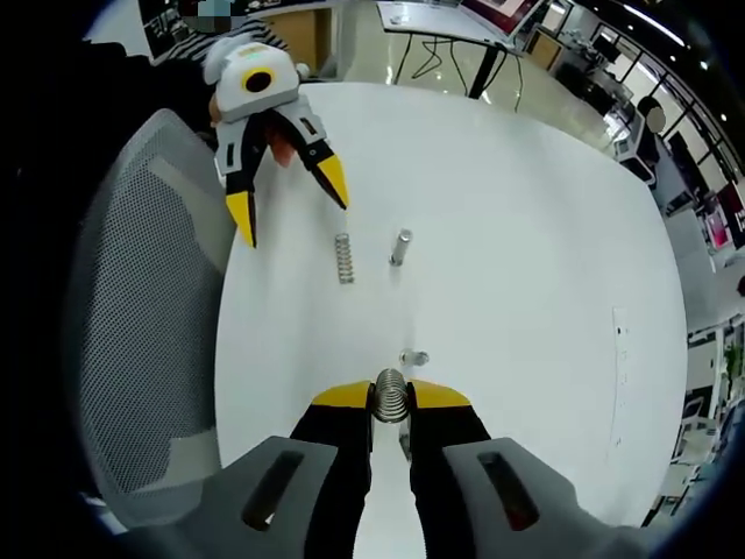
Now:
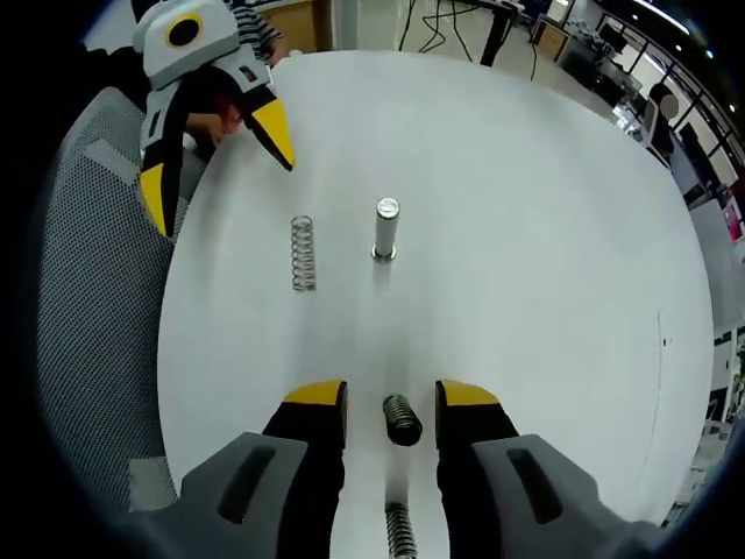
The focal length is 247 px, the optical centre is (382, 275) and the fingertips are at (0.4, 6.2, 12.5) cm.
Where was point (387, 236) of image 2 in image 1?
[401, 251]
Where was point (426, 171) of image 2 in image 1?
[428, 200]
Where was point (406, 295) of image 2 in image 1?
[415, 303]
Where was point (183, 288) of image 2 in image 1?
[242, 296]
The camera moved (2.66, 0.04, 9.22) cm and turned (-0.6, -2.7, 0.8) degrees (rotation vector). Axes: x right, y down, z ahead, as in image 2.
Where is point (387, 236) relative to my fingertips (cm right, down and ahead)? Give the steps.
In image 1: (401, 251)
Lens distortion: too large to triangulate
Depth by eye ≈ 13.9 cm
Right of the camera = (x − centre x) × depth ÷ focal length = (387 − 382) × 13.9 ÷ 247 = 0.3 cm
Down from the camera = (y − centre y) × depth ÷ focal length = (236 − 275) × 13.9 ÷ 247 = -2.2 cm
From the fingertips = (right, down, depth) − fingertips = (0.3, -2.2, 13.9) − (0.4, 6.2, 12.5) = (-0.1, -8.4, 1.4) cm
Between the fingers? no
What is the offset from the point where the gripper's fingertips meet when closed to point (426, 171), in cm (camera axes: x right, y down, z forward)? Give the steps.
In image 1: (428, 200)
Lens distortion: too large to triangulate
Depth by eye ≈ 20.2 cm
Right of the camera ≈ 3.9 cm
Down from the camera ≈ -9.2 cm
From the fingertips = (right, down, depth) − fingertips = (3.9, -9.2, 20.2) − (0.4, 6.2, 12.5) = (3.5, -15.4, 7.7) cm
Between the fingers? no
